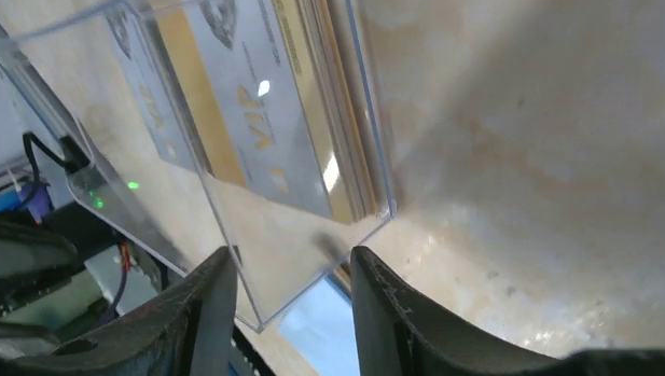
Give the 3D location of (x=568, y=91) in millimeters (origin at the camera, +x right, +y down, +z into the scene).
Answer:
(51, -21, 104)

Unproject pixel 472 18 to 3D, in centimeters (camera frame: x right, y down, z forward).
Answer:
(3.3, -4.0, 11.1)

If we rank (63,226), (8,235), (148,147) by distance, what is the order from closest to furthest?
(8,235) < (148,147) < (63,226)

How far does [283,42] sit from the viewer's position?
0.469 ft

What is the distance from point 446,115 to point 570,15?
0.133 feet

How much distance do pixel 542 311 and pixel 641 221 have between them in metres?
0.04

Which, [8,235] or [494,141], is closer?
[494,141]

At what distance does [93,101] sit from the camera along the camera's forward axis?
37.1cm

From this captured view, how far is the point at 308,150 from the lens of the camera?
16.1 centimetres

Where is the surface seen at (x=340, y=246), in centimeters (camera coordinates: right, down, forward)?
(0.3, 2.3, 18.6)

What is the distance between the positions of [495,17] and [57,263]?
0.19m

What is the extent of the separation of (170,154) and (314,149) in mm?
164

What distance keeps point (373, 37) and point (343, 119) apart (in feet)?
0.10

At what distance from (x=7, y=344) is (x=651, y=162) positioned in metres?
0.20

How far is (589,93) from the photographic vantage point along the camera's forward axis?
0.10 m

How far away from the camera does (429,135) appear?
0.450 feet

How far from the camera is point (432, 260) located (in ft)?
0.53

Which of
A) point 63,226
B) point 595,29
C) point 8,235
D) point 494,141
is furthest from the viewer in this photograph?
point 63,226

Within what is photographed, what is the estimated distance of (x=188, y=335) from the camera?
8.1 centimetres

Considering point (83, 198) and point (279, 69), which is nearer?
point (279, 69)

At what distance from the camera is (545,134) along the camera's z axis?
4.42 inches

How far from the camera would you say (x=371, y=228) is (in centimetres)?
17.5

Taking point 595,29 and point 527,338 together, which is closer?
point 595,29
